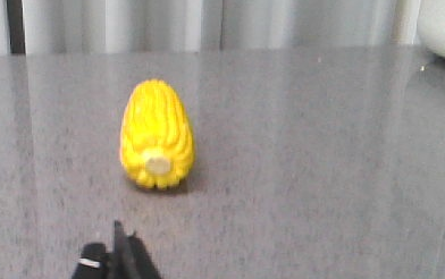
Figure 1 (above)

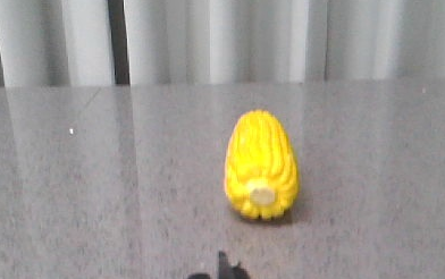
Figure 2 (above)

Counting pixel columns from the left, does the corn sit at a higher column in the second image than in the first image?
yes
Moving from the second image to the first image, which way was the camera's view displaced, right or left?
right
